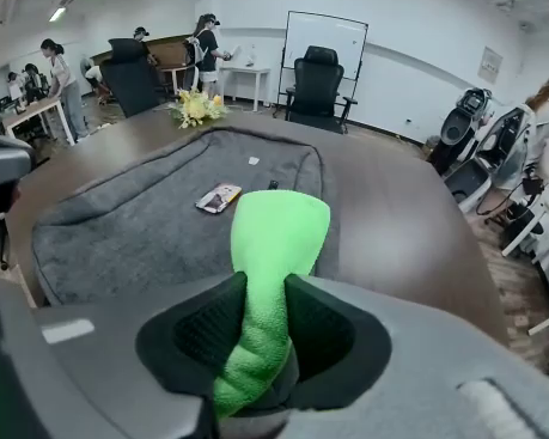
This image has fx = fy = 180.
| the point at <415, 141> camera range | 268cm |
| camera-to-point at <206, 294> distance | 8cm |
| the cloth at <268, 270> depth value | 11cm |
